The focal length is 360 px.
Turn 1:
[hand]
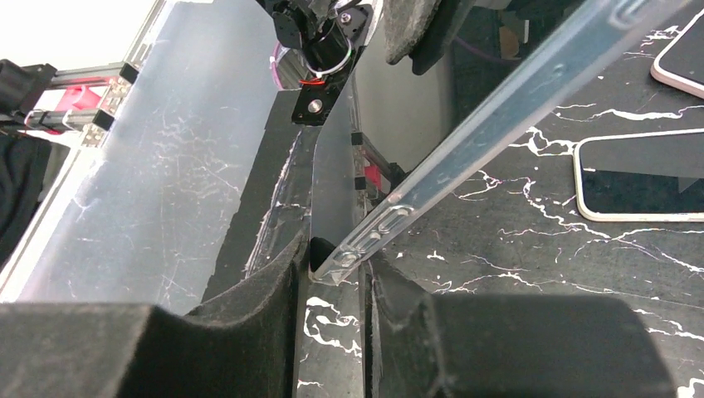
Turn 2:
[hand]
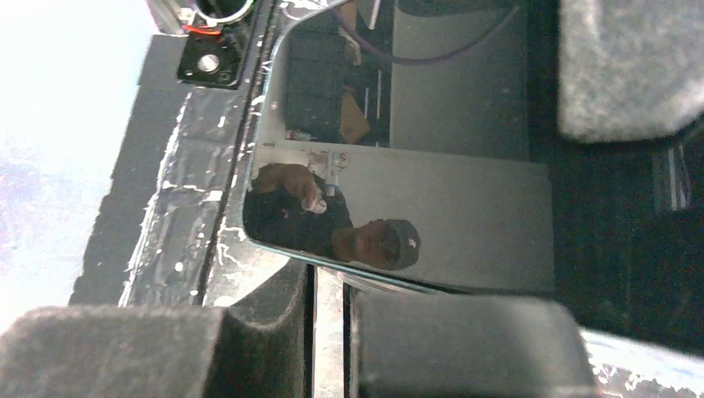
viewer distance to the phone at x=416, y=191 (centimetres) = 7
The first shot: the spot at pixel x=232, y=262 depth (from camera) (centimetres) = 43
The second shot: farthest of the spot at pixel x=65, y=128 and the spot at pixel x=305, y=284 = spot at pixel x=65, y=128
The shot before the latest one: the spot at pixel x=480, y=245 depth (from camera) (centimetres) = 33
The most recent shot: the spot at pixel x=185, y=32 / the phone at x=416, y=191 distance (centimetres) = 43
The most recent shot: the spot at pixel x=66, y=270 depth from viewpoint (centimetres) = 34
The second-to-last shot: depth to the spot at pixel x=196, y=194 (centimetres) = 50
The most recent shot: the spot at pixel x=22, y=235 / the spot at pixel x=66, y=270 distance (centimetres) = 7
